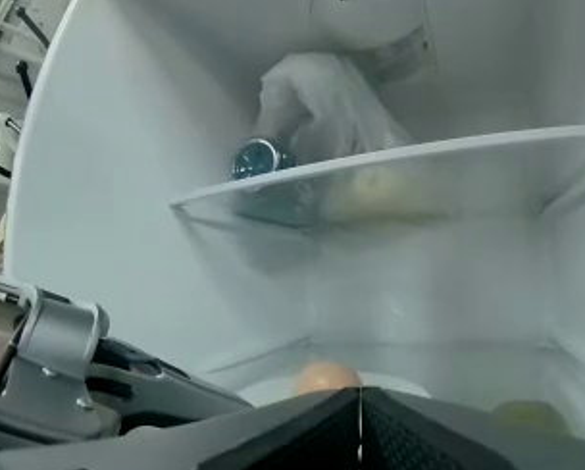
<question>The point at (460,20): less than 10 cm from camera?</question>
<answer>No.</answer>
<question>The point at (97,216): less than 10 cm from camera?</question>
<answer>No.</answer>
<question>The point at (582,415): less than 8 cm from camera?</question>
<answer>No.</answer>
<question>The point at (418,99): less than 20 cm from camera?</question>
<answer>No.</answer>
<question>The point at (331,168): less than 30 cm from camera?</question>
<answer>Yes.</answer>
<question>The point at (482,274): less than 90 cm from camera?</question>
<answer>Yes.</answer>
